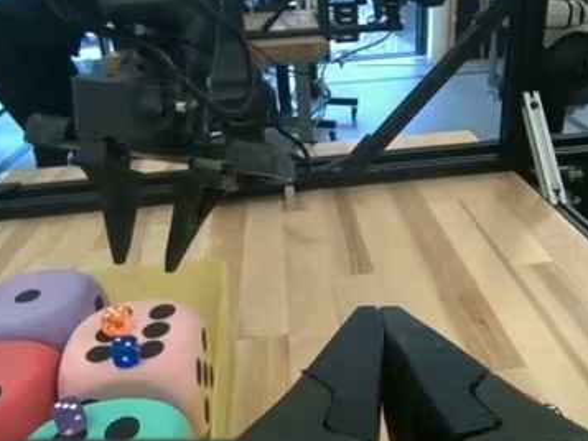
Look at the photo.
I'd like to know the distance between the surface at x=37, y=267 and the surface at x=96, y=229.
Answer:
0.090 meters
I'd like to know the distance between the surface at x=139, y=316 and the surface at x=481, y=170.
Answer:
0.522 meters
I'd like to know the distance between the surface at x=172, y=313 and the surface at x=427, y=152.
Answer:
0.502 meters
What's the camera's distance to the surface at x=139, y=316?
Answer:
0.353 meters
For this image, determine the depth of the surface at x=96, y=229.
Answer:
0.670 meters
If I'm looking through this camera, how far away is the surface at x=200, y=264?
Answer:
0.437 meters
The surface at x=427, y=152 or the surface at x=37, y=267, farther from camera?
Answer:
the surface at x=427, y=152
